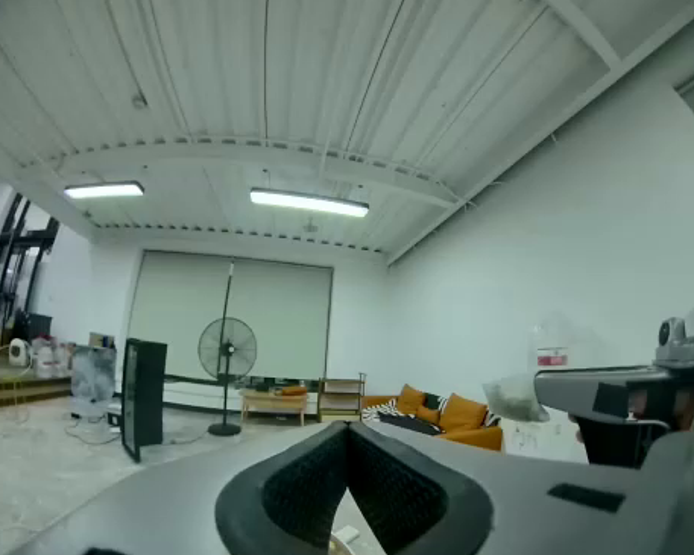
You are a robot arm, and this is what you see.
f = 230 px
Using depth, how far is the spot at (480, 153) from the spot at (476, 366)? Use feet. Round it. 6 feet.
What distance separates the spot at (454, 340) from the camera? Use feet. Round it. 7 feet.
Estimate the true distance between the spot at (454, 340) and the spot at (378, 261). Use feet. Round it. 7 feet.
Is the spot at (480, 153) in excess of 3.5 feet from the lens? Yes.
The spot at (378, 261) is how far from the camera? Use feet. Round it. 13 feet.
I'd like the distance from the camera to the spot at (230, 208). Use feet. Round it. 9 feet.
i need the depth for the spot at (476, 366)
Use feet. Round it. 6 feet.
